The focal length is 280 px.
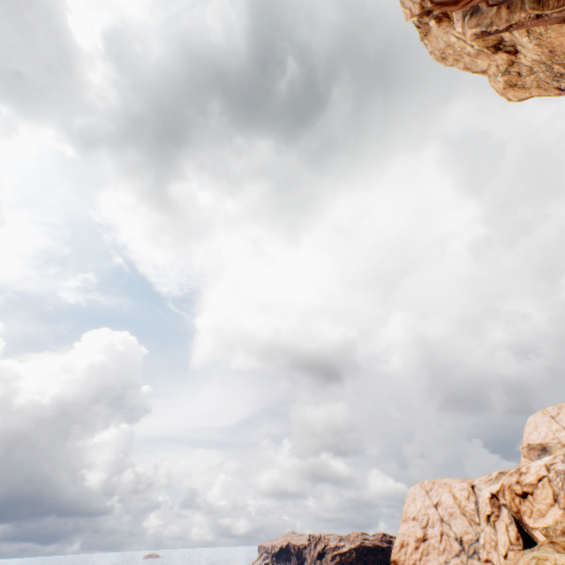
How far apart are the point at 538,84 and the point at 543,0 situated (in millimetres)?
13045

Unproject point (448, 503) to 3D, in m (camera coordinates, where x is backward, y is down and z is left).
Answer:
(-75.25, 58.91, -44.09)

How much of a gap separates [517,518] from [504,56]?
74.3m

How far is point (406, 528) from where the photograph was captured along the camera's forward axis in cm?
7831

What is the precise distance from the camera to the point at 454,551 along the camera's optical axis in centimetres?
6775

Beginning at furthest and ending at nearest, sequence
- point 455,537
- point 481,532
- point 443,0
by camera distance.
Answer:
1. point 455,537
2. point 481,532
3. point 443,0

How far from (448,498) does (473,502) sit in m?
8.49

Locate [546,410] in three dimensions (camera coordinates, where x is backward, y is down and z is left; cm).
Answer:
(-7312, 3325, -6844)

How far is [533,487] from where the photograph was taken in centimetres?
4975

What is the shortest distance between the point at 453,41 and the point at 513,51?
382cm

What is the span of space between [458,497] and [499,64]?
93.8 m

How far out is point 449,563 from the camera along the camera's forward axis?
66562 millimetres

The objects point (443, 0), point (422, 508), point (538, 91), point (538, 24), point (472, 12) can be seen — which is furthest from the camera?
point (422, 508)

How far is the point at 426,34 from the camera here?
61.9 ft

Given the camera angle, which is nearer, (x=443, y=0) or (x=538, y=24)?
(x=443, y=0)

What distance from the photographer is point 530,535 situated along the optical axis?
49.8m

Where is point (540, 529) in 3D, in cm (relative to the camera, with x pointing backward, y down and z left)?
(-4278, 3737, -3910)

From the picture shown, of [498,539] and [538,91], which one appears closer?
[538,91]

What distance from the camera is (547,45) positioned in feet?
41.4

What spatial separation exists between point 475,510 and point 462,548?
917cm

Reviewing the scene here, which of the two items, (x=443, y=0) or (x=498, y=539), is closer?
(x=443, y=0)

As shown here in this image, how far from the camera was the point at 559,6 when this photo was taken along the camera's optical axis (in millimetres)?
5930

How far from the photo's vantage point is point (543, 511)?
4741cm
